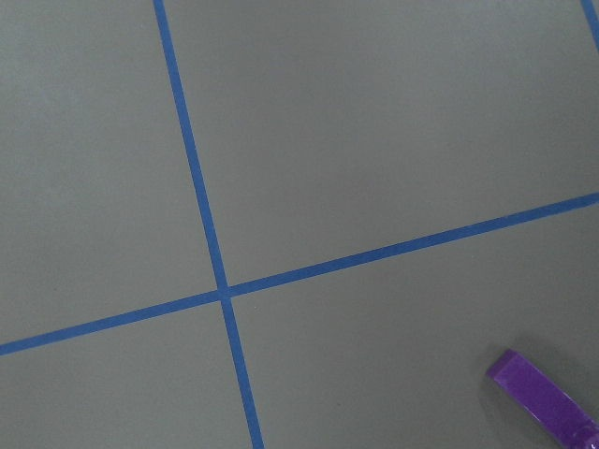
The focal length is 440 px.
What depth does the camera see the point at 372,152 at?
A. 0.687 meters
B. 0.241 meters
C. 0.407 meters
C.
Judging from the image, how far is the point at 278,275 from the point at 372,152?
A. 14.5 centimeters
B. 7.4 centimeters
A.
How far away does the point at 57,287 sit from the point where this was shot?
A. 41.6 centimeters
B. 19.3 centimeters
A.
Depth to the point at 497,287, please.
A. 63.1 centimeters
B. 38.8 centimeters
B.
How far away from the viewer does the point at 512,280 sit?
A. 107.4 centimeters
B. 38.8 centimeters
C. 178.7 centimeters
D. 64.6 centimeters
B.
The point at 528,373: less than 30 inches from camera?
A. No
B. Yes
B.
